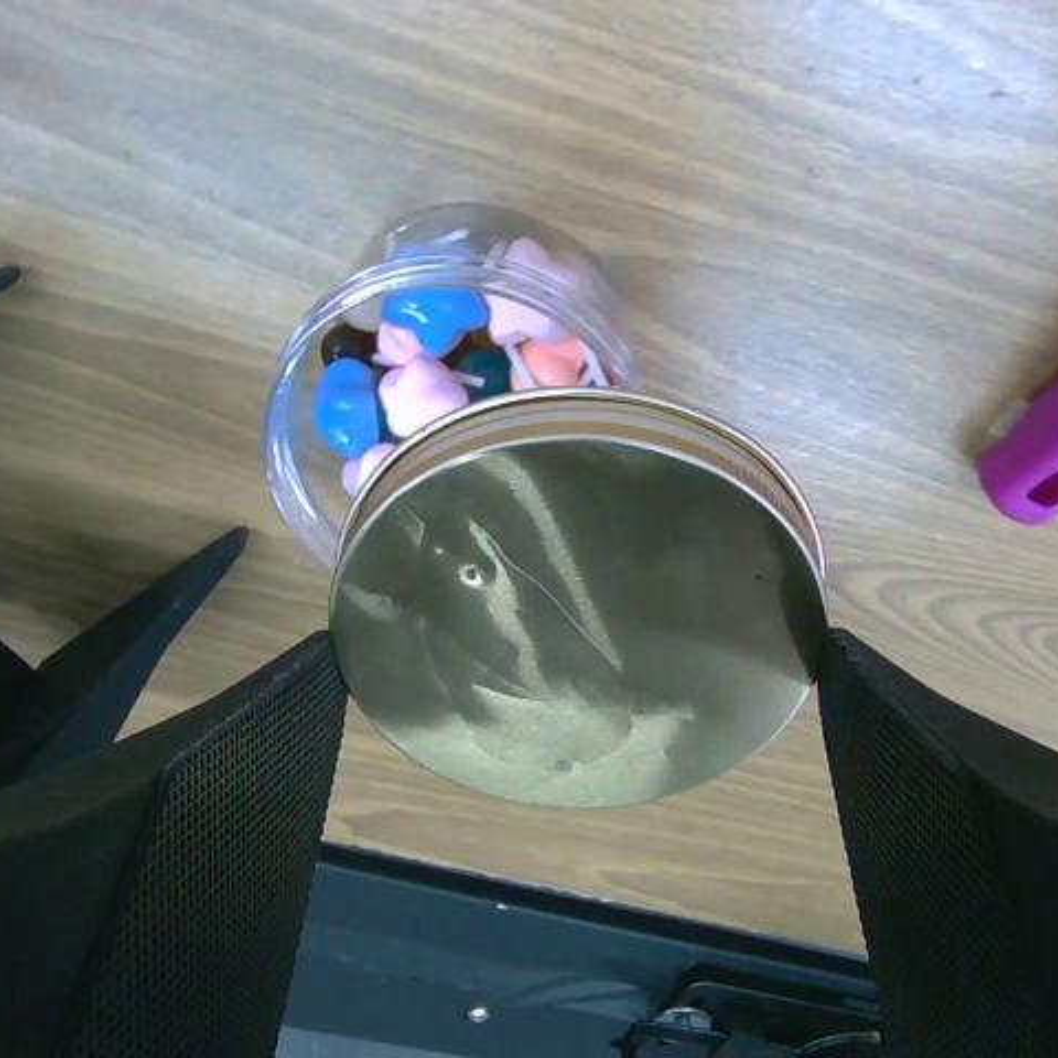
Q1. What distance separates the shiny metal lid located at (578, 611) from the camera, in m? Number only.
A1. 0.134

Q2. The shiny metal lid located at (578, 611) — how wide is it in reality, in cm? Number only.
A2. 7.5

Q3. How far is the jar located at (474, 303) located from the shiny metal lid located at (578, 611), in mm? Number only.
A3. 92

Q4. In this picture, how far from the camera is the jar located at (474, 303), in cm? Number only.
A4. 19.4

